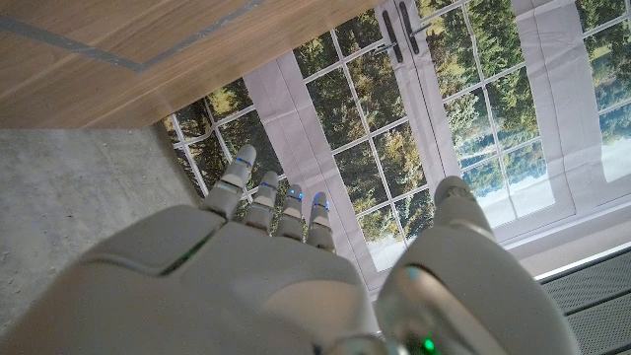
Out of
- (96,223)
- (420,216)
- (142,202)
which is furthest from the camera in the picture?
(420,216)

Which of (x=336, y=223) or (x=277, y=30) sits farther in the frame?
(x=336, y=223)

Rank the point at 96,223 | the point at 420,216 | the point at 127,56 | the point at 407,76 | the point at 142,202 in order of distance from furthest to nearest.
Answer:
the point at 420,216 > the point at 407,76 > the point at 142,202 > the point at 96,223 > the point at 127,56

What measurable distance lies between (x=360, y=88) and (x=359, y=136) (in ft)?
0.397

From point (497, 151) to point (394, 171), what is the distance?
30.0cm

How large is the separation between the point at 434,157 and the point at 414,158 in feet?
0.190

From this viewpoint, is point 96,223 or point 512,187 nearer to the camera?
point 96,223

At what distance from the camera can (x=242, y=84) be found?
1.983ft

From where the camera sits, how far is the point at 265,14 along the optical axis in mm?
380

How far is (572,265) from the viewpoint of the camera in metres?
0.690

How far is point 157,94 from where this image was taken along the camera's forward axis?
0.468m

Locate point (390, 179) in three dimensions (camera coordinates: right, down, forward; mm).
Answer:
(215, -15, 661)

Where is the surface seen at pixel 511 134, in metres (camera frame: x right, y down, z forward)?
(0.550, -0.134, 0.629)

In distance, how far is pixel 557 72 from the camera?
59.5cm

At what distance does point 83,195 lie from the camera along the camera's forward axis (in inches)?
16.56

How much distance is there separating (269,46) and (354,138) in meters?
0.303

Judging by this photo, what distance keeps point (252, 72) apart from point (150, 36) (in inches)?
12.18

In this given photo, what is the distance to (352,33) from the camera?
0.580 metres

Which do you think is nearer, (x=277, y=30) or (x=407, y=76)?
(x=277, y=30)

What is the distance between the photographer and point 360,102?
2.011 feet

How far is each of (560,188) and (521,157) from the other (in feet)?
0.515

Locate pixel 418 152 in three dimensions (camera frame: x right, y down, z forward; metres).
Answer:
(0.289, -0.089, 0.642)

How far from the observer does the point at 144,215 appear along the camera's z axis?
52.5cm
